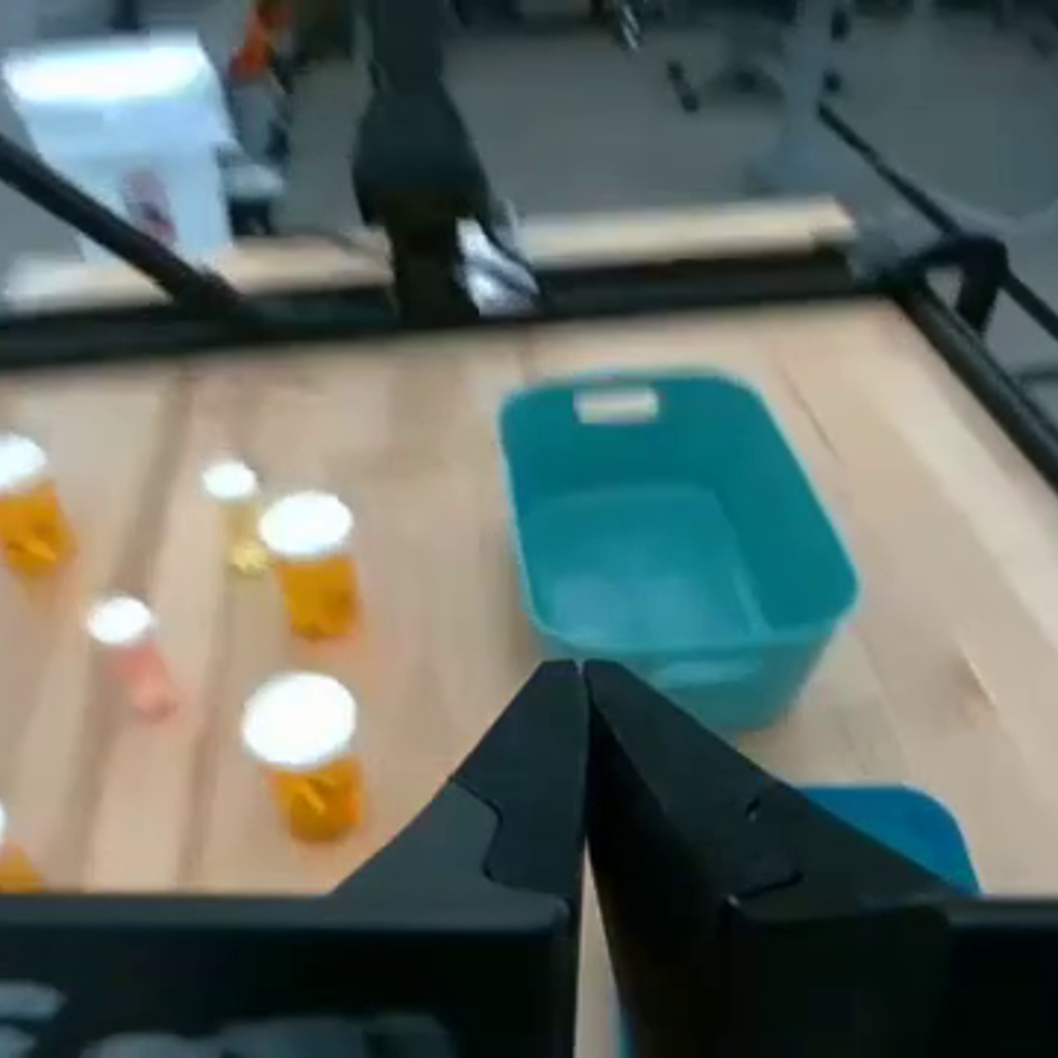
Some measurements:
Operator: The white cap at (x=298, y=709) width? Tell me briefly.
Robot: Close to 4.6 centimeters.
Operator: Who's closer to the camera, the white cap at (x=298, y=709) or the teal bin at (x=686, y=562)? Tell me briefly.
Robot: The white cap is nearer.
